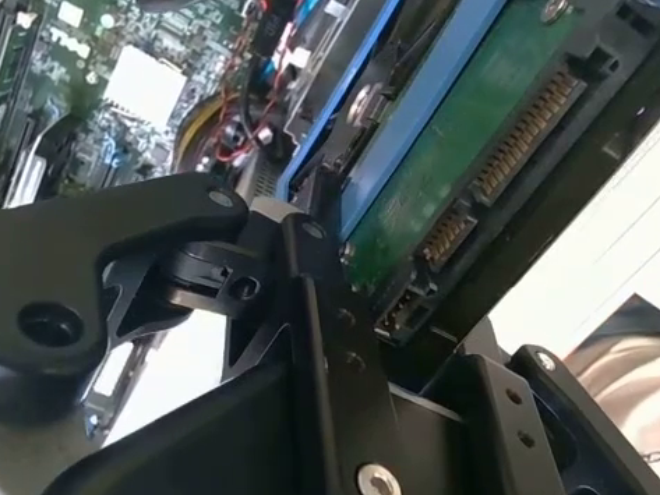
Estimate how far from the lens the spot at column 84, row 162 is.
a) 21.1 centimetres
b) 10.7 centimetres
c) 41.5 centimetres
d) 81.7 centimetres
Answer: c
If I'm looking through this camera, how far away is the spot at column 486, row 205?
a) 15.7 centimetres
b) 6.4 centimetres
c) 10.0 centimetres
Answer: c
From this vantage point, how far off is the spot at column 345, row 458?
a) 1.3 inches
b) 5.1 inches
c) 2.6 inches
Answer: c
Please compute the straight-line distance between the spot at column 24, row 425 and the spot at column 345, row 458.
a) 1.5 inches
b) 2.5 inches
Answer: a
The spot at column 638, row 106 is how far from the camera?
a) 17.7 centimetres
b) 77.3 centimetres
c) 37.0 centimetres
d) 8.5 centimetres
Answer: d
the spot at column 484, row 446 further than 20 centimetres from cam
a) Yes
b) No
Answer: b
